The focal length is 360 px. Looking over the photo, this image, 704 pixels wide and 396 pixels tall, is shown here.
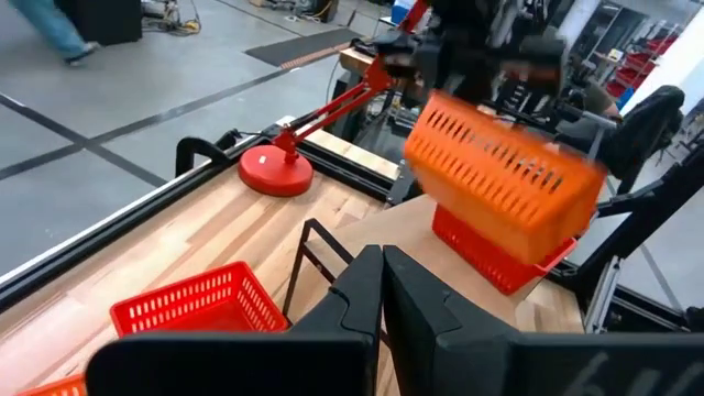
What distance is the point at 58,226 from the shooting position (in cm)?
149.2

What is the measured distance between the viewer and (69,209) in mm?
1580

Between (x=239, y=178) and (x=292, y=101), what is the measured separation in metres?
2.633

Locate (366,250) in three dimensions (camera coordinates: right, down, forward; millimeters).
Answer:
(4, 14, 100)

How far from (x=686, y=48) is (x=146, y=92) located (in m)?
4.900

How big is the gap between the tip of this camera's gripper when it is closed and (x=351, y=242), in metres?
0.305

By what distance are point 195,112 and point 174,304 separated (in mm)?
2479

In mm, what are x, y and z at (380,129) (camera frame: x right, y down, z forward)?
(203, -561, 2798)

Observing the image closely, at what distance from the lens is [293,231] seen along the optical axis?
0.621 metres

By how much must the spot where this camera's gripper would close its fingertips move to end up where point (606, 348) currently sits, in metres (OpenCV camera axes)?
(0.015, -0.004, -0.075)

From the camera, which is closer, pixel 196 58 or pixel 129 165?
pixel 129 165

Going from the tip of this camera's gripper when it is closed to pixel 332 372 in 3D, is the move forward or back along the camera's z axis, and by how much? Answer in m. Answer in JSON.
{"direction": "back", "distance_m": 0.075}

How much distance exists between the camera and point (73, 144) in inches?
75.52

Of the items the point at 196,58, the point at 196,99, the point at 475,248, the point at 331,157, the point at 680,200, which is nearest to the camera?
the point at 475,248

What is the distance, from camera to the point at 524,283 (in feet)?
1.316

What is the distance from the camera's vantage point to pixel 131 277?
463 mm

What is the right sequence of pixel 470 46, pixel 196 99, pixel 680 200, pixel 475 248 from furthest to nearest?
pixel 196 99 > pixel 680 200 > pixel 475 248 > pixel 470 46

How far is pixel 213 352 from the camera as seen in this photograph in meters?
0.034

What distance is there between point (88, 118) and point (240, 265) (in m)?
2.315

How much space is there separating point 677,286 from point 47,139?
4.067m

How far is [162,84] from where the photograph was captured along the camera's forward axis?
9.043 feet

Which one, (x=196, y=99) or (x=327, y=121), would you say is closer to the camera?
(x=327, y=121)

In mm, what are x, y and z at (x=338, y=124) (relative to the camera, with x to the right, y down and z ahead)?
(-95, -451, 2119)

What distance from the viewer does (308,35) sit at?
491.1cm

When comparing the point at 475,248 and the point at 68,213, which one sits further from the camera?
the point at 68,213

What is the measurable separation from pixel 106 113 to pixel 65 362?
7.766 ft

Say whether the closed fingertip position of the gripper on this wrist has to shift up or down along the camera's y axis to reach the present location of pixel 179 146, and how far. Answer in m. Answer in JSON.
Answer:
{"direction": "up", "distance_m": 0.122}
